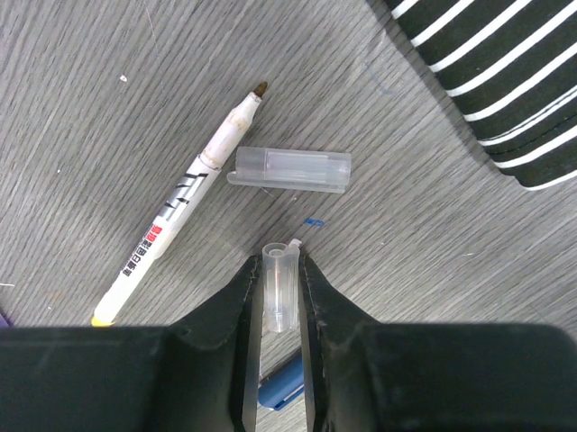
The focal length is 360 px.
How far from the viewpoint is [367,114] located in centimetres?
12.0

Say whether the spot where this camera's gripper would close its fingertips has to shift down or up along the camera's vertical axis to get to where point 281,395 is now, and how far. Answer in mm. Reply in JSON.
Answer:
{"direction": "down", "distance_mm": 68}

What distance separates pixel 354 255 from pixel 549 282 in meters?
0.082

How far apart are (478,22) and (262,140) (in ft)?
0.238

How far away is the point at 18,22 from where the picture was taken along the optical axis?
115mm

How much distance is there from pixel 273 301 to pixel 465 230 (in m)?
0.082

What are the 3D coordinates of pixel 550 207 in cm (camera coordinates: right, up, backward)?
(9.9, 0.5, -13.0)

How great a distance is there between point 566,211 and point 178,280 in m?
0.158

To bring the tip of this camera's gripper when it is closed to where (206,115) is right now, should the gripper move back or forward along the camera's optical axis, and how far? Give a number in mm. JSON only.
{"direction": "back", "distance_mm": 25}

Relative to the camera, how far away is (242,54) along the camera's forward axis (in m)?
0.115

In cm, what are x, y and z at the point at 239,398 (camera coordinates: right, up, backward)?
(-0.8, -3.4, -6.6)

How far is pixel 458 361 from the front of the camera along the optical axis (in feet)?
0.104

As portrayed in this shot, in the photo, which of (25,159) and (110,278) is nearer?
(25,159)

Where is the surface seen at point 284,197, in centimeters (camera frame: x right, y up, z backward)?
(0.0, 0.9, -13.6)

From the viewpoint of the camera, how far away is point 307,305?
9.3 cm

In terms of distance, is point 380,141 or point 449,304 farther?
point 449,304

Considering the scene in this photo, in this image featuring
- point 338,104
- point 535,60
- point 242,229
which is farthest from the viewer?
point 242,229

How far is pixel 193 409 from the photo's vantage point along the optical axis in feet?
0.159

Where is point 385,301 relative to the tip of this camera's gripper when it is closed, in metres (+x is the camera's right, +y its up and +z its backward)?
(0.047, -0.018, -0.005)

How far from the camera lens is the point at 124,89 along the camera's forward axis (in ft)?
0.401

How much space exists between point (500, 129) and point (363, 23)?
2.05 inches

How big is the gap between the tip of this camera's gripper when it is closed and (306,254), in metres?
0.012

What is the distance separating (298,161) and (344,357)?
8.6cm

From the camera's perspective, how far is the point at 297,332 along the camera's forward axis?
0.546 feet

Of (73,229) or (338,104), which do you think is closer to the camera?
(338,104)

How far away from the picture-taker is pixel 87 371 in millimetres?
32

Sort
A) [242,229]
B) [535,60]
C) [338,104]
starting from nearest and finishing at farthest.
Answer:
[535,60] < [338,104] < [242,229]
